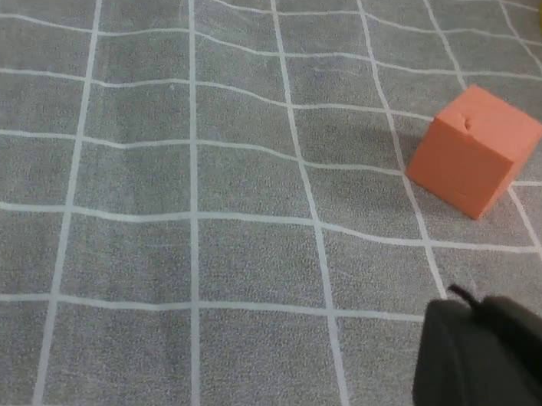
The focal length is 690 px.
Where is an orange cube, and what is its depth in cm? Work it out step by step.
Pixel: (481, 139)
Edges: (442, 199), (504, 102)
Size in the image = √((504 - 442)² + (199 - 102)²) = 115 px
True size ≈ 4.9 cm
Depth = focal length × true size / size in the image = 690 × 4.9 / 115 = 29.4 cm
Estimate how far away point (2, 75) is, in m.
0.313
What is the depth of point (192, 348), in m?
0.233
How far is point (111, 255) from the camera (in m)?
0.255
